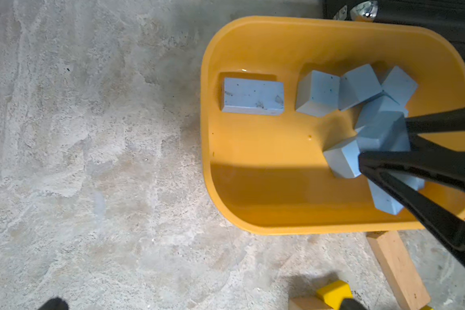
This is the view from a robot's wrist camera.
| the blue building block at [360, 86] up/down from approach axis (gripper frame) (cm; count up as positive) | 2.3 |
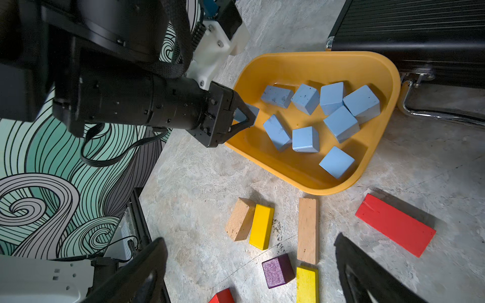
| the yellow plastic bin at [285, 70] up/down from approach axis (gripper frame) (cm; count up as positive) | 7.1 |
